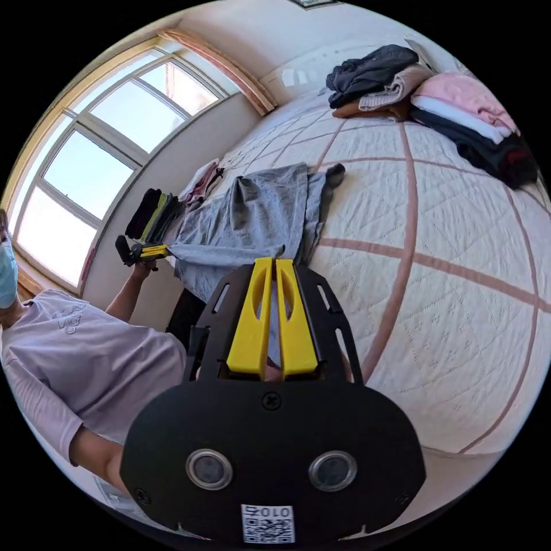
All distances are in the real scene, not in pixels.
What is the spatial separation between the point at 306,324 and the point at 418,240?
0.149m

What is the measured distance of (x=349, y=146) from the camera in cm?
24.1

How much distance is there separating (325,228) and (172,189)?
4.781 ft

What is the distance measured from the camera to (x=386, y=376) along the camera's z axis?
0.106 m

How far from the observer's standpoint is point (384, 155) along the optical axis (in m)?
0.182

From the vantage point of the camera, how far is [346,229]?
0.580 ft

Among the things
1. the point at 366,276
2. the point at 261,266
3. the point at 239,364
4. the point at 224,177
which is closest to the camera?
the point at 239,364

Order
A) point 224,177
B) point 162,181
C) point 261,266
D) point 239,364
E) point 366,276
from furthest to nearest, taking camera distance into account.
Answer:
point 162,181, point 224,177, point 366,276, point 261,266, point 239,364

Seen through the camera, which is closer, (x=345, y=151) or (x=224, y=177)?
(x=345, y=151)

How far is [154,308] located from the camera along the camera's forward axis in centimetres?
130.0

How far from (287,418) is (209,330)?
5.3cm

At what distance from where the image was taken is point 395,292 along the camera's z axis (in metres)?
0.123

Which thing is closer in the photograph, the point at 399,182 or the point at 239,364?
the point at 239,364

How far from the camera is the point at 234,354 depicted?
0.064 m

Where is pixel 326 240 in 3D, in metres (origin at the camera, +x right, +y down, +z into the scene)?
(0.063, -0.052, 0.189)

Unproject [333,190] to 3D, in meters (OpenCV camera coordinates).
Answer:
(0.088, -0.141, 0.214)

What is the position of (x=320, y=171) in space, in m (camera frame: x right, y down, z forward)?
(0.083, -0.206, 0.252)

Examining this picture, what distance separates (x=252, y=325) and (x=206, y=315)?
0.026 m

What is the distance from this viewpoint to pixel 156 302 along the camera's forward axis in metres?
1.304

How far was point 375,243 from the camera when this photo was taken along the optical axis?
0.149 m

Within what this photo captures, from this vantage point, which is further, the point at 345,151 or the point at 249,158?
the point at 249,158

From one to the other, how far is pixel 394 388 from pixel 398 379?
10 millimetres

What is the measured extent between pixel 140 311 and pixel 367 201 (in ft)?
5.923
